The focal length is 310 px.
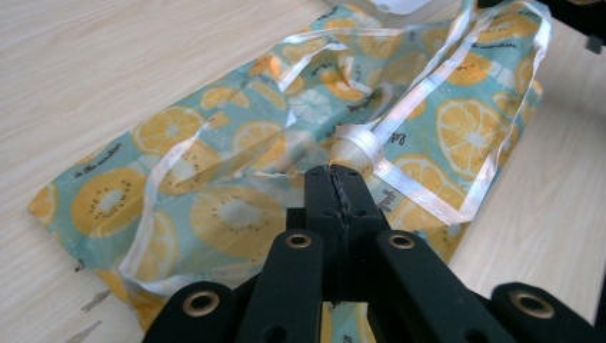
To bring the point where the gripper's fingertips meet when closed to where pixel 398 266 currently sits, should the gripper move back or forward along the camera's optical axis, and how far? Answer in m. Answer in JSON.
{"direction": "back", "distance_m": 0.050}

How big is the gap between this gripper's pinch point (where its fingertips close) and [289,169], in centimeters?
13.0

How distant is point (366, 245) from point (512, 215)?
258 millimetres

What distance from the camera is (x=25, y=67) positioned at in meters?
0.262

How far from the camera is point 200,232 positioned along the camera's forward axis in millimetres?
184

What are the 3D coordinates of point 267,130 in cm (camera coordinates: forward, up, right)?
(24.0, 3.2, -2.7)

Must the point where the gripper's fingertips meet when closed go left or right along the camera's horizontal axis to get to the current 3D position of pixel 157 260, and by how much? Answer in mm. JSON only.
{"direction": "left", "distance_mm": 93}

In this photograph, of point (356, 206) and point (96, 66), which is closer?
point (356, 206)

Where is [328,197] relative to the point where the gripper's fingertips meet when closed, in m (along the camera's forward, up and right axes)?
(-0.021, 0.000, -0.002)

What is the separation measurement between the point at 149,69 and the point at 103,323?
0.214m

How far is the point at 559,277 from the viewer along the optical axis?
25.0 centimetres

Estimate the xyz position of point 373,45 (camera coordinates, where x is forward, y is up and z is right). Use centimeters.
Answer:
(31.7, 13.0, 7.2)

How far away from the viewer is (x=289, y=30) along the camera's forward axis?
0.357 m

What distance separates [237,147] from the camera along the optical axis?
226 millimetres

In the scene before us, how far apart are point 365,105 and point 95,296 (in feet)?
0.826

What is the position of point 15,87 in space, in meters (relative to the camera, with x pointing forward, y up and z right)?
(0.250, 0.068, -0.234)

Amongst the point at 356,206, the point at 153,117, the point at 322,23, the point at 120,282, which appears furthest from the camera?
the point at 322,23

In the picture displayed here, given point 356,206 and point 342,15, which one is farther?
point 342,15

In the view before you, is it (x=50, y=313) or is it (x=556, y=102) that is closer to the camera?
(x=50, y=313)

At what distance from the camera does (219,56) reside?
0.312m

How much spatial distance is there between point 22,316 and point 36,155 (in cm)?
11.3

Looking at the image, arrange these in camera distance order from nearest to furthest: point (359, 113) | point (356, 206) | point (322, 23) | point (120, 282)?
point (356, 206), point (120, 282), point (359, 113), point (322, 23)

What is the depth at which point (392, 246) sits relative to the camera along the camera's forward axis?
2.80 inches

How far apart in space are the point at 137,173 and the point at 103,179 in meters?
0.021

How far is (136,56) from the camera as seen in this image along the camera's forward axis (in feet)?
0.955

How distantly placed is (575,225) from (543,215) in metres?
0.031

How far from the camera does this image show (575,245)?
0.271 metres
